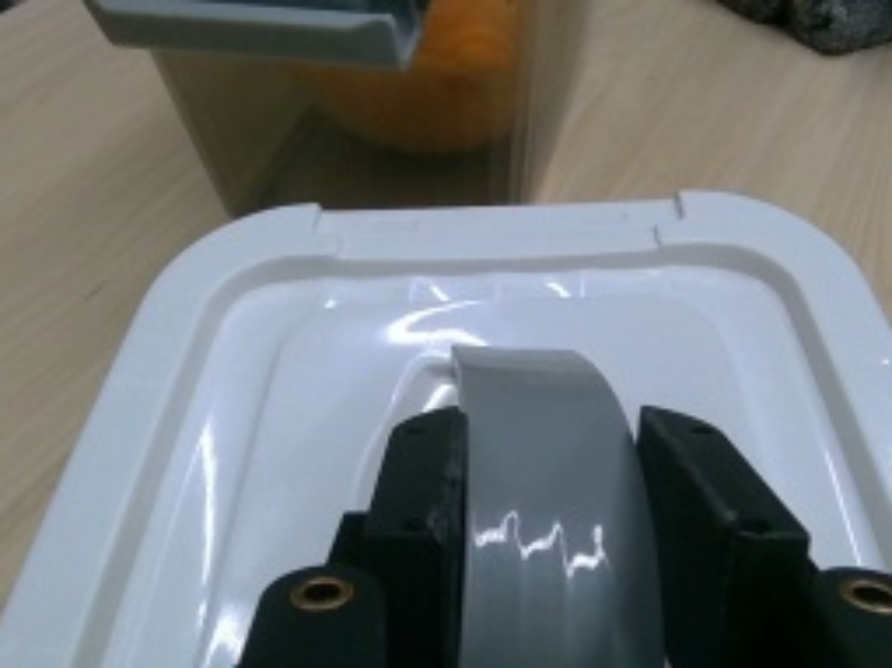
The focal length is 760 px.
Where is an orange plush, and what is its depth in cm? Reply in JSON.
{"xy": [428, 110], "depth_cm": 24.5}
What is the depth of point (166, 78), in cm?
25.8
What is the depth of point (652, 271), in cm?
18.4
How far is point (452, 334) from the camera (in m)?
0.175
